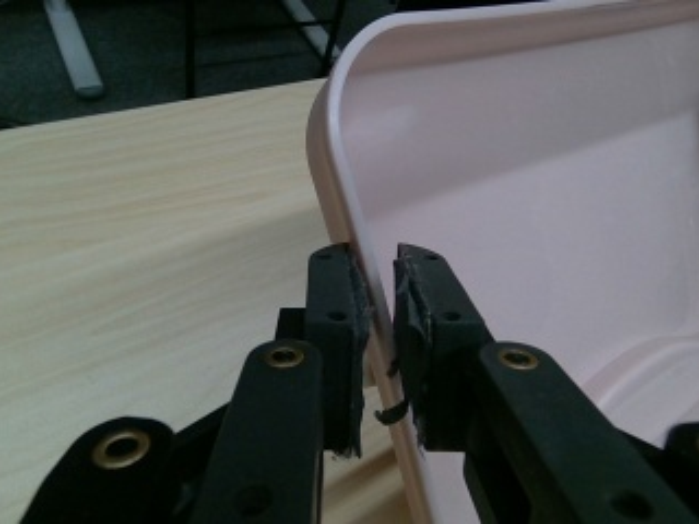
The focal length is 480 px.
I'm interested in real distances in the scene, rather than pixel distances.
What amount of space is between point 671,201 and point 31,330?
1.083 ft

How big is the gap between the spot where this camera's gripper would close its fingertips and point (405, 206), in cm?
5.8

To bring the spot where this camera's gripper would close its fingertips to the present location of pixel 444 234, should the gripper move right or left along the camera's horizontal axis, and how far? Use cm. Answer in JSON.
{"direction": "right", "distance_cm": 2.8}

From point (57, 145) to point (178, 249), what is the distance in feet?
0.414

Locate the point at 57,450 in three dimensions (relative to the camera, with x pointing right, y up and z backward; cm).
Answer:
(-14.4, -9.4, -22.8)

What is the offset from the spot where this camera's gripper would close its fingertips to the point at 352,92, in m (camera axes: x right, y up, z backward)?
(-0.005, 0.061, -0.035)

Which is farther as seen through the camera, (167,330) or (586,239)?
(167,330)

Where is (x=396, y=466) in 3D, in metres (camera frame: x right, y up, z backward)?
(0.026, -0.115, -0.266)

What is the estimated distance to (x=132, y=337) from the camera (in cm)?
26.9

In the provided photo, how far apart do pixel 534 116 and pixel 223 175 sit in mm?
236

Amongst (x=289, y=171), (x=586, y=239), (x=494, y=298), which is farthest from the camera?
(x=289, y=171)

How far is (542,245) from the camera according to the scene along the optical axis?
0.627 ft

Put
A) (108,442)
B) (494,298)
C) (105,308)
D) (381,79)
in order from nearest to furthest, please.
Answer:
(108,442) → (381,79) → (494,298) → (105,308)

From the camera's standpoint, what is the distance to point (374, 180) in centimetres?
15.8

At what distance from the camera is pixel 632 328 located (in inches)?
8.07

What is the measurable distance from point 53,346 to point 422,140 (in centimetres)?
22.7

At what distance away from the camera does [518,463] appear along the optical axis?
59 mm

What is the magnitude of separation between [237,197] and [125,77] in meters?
1.209

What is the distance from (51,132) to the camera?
0.339 metres

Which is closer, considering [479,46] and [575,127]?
[479,46]

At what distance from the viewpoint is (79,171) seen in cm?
32.5

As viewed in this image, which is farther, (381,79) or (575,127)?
(575,127)

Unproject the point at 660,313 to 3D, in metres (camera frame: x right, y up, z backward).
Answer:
(0.137, -0.023, -0.211)

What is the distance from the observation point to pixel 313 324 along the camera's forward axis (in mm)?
78

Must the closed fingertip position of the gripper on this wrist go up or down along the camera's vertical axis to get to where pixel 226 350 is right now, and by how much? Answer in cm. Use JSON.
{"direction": "down", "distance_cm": 4.5}

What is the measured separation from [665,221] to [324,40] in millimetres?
1562

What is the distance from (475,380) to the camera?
0.244ft
